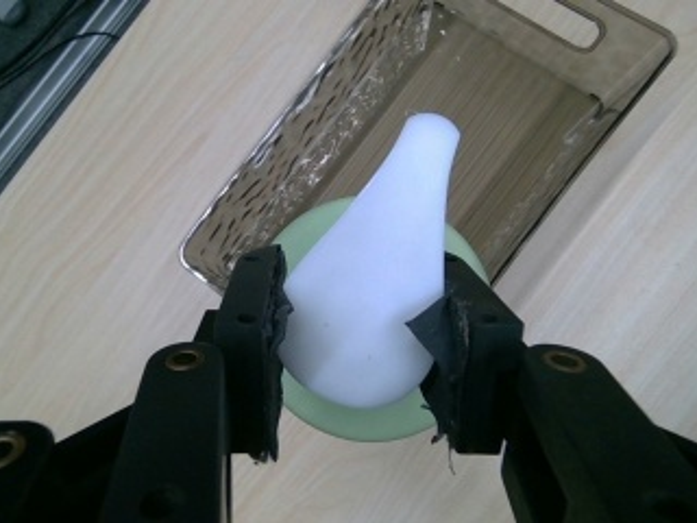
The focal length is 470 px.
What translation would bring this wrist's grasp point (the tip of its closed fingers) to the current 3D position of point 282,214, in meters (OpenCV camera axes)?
(-0.049, -0.042, 0.234)

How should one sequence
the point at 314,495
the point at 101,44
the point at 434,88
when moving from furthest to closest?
the point at 101,44 → the point at 434,88 → the point at 314,495

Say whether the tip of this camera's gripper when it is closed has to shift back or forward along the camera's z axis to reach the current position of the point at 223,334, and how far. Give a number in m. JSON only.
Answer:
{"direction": "back", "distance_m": 0.038}

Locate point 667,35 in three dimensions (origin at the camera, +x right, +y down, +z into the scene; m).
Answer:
(0.168, -0.120, 0.266)

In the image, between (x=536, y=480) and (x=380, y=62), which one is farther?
(x=380, y=62)

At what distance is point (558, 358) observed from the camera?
0.249 ft

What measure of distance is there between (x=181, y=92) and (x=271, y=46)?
7.9 centimetres

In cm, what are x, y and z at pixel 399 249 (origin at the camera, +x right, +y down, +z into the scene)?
(1.0, -0.2, 9.6)

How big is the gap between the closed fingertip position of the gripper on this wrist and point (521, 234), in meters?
0.185

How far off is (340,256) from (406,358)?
0.080 feet

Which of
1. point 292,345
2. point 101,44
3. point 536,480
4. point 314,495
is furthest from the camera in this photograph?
point 101,44

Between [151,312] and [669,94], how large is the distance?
0.397 metres

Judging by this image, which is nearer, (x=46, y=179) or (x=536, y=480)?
(x=536, y=480)

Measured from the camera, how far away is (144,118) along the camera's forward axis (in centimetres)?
36.5

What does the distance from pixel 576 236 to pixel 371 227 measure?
0.916 ft

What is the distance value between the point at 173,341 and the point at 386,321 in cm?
28.9

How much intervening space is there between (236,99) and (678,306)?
33.9 centimetres

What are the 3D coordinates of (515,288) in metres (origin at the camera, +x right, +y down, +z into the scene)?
(0.112, 0.018, 0.332)

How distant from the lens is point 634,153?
13.23 inches

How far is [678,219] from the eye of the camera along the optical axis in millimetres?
330

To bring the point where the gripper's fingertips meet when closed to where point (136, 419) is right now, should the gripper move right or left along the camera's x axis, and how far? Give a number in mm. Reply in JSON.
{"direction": "left", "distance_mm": 25}

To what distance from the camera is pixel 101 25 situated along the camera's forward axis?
104.3cm

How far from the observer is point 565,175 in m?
0.285

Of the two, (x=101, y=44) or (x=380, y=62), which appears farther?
(x=101, y=44)

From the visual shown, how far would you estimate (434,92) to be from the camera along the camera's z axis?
349mm

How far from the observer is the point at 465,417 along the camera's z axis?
0.273ft

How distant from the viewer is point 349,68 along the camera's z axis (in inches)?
12.36
